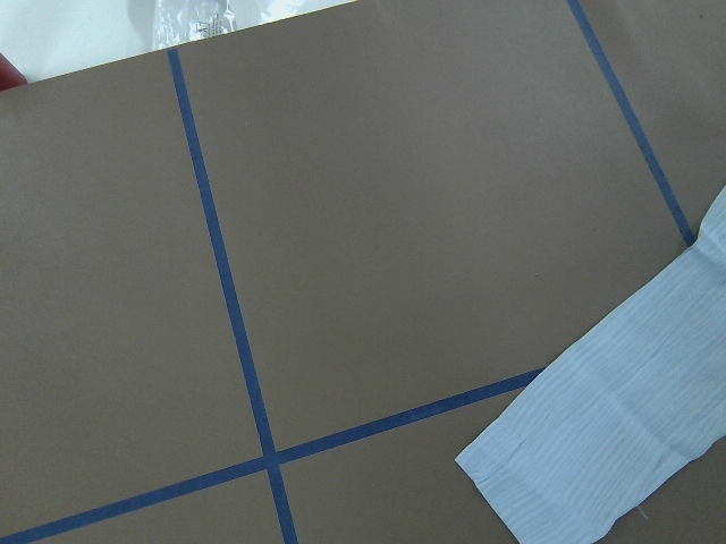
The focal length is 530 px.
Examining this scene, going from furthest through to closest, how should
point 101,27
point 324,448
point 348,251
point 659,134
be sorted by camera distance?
point 101,27
point 659,134
point 348,251
point 324,448

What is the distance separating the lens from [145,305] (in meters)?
0.448

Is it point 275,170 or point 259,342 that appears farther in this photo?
point 275,170

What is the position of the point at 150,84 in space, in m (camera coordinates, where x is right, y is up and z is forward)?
(-0.204, 0.182, 0.503)

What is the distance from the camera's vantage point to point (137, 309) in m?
0.447

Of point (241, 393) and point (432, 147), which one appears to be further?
point (432, 147)

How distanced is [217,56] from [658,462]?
0.529 m

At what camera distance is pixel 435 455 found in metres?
0.417

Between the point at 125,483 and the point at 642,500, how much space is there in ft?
1.321

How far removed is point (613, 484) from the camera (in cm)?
41.0

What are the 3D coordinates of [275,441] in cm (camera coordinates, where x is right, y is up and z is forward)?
(-7.0, -13.2, 42.0)

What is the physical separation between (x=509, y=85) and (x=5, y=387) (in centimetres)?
51.7

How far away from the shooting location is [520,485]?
41.0cm

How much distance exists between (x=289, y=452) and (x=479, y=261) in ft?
0.736

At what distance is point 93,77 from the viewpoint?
505mm

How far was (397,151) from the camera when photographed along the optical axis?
48.6 centimetres

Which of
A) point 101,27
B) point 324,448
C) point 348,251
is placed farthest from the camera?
point 101,27

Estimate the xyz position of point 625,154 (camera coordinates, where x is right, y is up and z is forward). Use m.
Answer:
(0.241, 0.111, 0.485)

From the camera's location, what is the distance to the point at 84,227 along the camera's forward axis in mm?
466

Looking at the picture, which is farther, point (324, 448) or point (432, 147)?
point (432, 147)

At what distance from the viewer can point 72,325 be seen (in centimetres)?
44.3

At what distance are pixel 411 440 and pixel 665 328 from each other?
0.766 ft

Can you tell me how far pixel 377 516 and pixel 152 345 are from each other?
228 mm
